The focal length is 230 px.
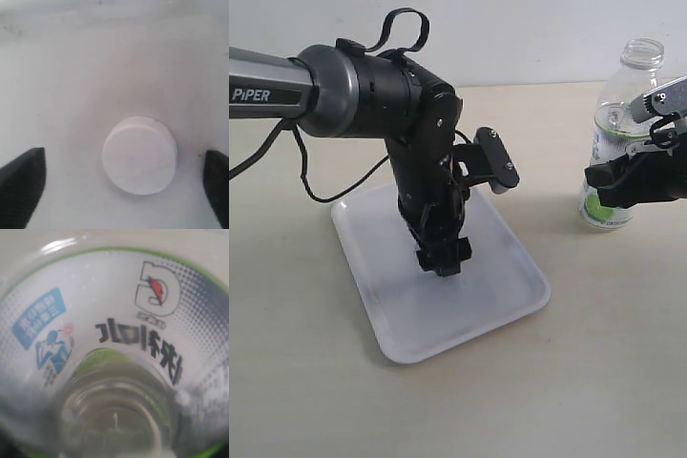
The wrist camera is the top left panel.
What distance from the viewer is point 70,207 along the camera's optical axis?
0.154 meters

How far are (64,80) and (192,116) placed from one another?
0.071 meters

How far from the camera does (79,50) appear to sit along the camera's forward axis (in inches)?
4.82

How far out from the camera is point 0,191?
80 millimetres

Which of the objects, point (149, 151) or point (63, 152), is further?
point (63, 152)

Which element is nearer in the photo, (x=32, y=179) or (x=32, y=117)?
(x=32, y=179)

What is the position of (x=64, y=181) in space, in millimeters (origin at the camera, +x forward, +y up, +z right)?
(150, -41, -30)

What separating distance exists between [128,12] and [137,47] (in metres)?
0.016

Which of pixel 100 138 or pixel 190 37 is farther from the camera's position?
pixel 100 138

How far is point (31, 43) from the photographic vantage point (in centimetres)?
12.8

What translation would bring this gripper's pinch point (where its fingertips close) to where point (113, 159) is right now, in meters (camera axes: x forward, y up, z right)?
(0.006, 0.003, -0.008)

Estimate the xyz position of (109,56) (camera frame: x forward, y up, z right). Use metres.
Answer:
(0.119, 0.030, -0.003)

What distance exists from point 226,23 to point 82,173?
0.365 feet

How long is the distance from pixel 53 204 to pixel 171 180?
0.082 m

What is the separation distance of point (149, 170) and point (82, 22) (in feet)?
0.270

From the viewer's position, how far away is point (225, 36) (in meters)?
0.103

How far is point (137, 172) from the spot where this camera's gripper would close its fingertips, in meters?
0.008

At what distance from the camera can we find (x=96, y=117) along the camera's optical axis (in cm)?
13.2

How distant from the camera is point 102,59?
0.121 m

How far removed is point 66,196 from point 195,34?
12.0 cm

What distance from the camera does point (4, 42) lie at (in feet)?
0.432

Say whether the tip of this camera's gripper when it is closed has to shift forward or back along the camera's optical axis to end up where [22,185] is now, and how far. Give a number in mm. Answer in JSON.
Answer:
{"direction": "back", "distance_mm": 25}

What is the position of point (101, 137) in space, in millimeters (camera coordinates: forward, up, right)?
(134, -13, -7)

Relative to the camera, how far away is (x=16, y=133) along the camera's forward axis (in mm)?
149

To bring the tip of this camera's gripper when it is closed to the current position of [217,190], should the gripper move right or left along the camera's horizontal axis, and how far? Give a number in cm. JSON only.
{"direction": "right", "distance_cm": 3.7}
